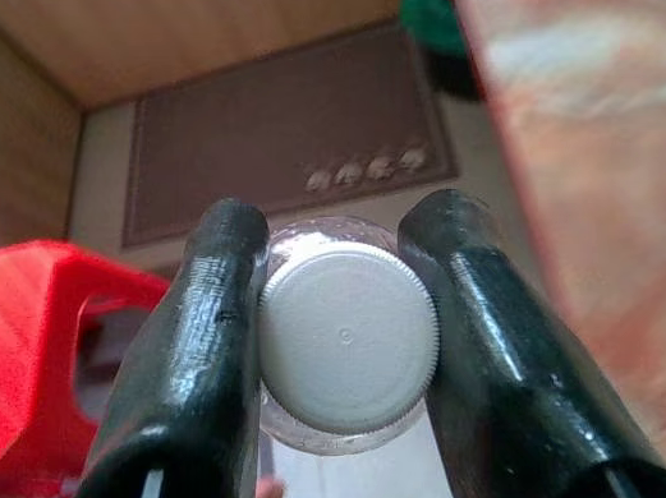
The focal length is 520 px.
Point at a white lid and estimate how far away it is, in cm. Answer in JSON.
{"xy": [348, 324], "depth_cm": 7.5}
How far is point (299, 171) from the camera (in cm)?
111.9
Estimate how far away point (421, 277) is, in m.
0.084
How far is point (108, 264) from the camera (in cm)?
73.6
